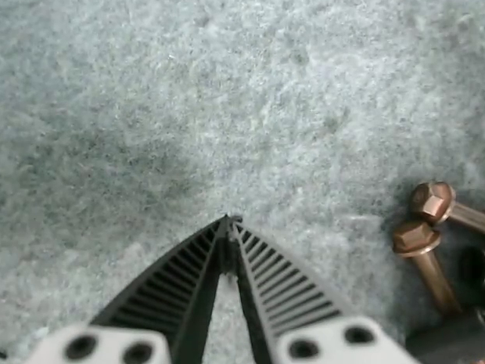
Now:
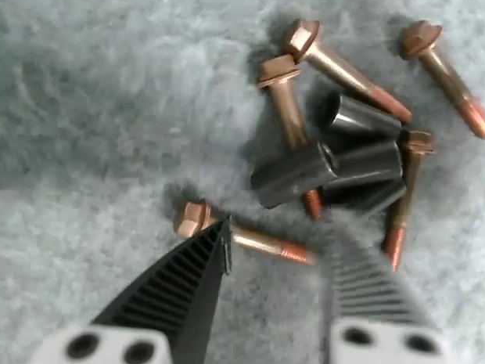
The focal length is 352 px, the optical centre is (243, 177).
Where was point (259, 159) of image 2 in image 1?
[408, 322]
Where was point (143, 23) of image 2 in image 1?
[283, 214]
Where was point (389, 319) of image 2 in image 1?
on the gripper
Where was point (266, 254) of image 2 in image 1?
out of view
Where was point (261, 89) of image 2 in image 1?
[398, 252]
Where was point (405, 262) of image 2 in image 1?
out of view
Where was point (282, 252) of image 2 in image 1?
out of view
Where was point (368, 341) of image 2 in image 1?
on the gripper
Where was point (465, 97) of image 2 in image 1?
out of view
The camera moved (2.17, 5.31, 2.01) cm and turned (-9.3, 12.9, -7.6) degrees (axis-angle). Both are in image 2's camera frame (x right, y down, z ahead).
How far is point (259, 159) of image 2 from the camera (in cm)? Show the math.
Same point in image 1: (408, 322)
Lens distortion: small
With the camera's turn undone = (408, 322) rotated by (9.3, -12.9, 7.6) degrees = (299, 265)
Disparity in y = 265 - 159 = 106 px
Pixels from centre = 265 - 177 = 88 px
Depth = (focal length * move down - pixels from centre * move ahead) / disparity = (352 * 5.31 - 88 * 2.01) / 106 = (1869.12 - 176.88) / 106 = 1692.24 / 106 = 16.0 cm
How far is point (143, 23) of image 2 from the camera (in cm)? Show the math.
Same point in image 1: (283, 214)
Lens distortion: small
With the camera's turn undone = (283, 214) rotated by (9.3, -12.9, 7.6) degrees = (202, 156)
Disparity in y = 156 - 23 = 133 px
Pixels from centre = 156 - 177 = -21 px
Depth = (focal length * move down - pixels from centre * move ahead) / disparity = (352 * 5.31 - (-21) * 2.01) / 133 = (1869.12 - (-42.21)) / 133 = 1911.33 / 133 = 14.4 cm
